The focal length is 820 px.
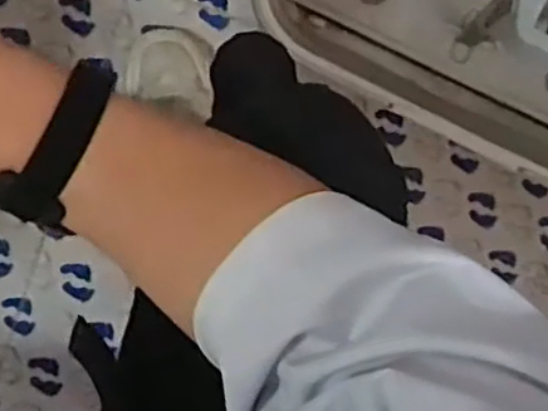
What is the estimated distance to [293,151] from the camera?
25.33 inches

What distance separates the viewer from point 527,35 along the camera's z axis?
2.269ft

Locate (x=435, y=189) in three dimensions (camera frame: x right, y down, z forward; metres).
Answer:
(0.205, -0.021, 1.033)

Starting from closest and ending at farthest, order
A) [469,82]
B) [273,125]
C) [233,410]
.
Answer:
[233,410], [273,125], [469,82]

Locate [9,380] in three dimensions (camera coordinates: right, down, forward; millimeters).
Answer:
(-317, 208, 1004)

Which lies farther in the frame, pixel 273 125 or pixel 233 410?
pixel 273 125

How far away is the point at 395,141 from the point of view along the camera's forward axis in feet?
3.392

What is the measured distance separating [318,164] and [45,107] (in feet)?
0.961

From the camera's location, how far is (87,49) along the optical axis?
38.04 inches

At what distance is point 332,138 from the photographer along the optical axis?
63.6 cm

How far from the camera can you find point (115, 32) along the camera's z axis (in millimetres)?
964

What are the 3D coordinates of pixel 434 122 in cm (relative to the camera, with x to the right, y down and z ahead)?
(17.5, -9.1, 88.6)

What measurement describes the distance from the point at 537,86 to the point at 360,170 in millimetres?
473

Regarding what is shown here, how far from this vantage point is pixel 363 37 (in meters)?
0.994

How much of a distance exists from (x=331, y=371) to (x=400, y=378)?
4.2 centimetres

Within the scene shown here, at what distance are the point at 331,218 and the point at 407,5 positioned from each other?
626mm

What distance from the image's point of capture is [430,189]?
1032 mm

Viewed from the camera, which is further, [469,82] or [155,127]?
[469,82]

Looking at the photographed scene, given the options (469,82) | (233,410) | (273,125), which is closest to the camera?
(233,410)

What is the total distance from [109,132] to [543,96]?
2.486 feet

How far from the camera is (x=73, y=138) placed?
15.84 inches

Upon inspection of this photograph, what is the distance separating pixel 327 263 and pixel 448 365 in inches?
2.92

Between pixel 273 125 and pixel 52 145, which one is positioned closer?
pixel 52 145
